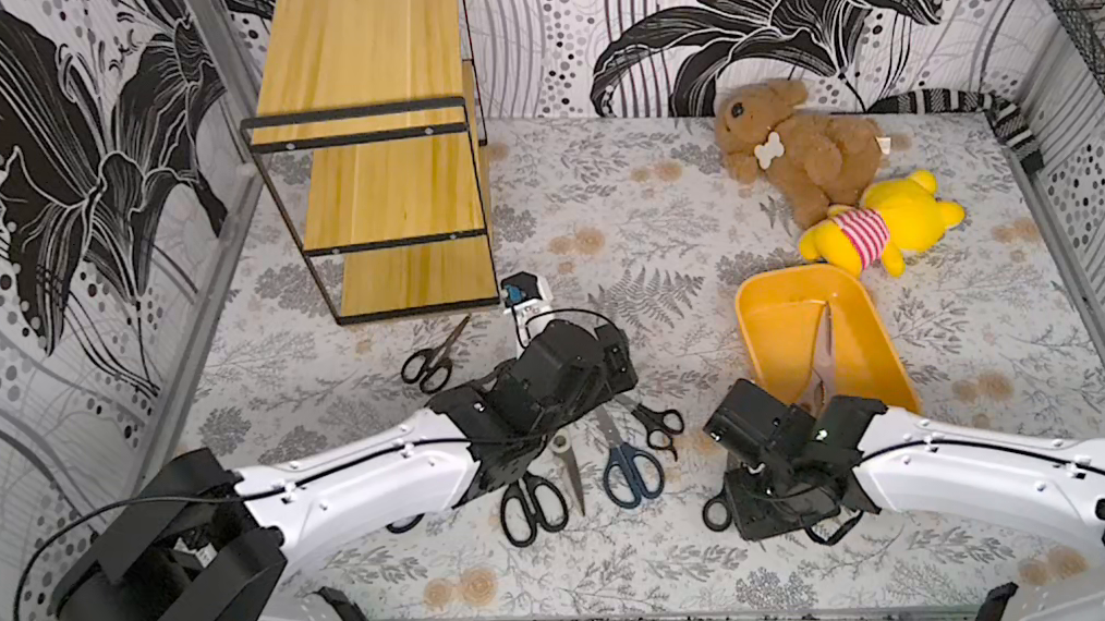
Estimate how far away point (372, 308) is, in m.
1.037
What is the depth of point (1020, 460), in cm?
51.3
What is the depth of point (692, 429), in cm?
92.3
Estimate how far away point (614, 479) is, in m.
0.883
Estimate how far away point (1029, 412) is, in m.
0.925
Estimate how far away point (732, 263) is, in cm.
106.9
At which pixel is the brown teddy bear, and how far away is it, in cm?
(818, 165), 103.4 cm
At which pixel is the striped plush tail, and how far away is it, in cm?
(912, 100), 123.8 cm
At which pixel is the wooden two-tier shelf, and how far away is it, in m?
(376, 160), 0.957 m
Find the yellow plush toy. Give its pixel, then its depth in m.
(889, 222), 1.030 m
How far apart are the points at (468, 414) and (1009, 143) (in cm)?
98.1
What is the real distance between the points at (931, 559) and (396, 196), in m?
0.698
